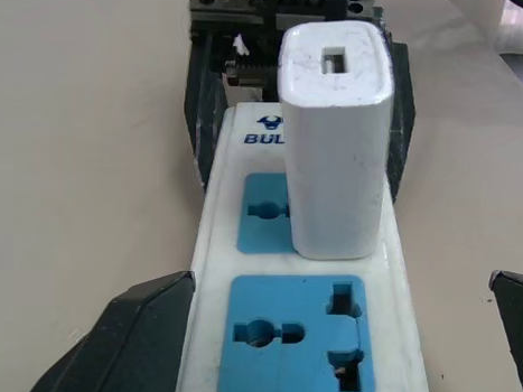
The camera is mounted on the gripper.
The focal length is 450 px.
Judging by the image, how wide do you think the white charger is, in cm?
2.2 centimetres.

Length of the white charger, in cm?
5.8 centimetres.

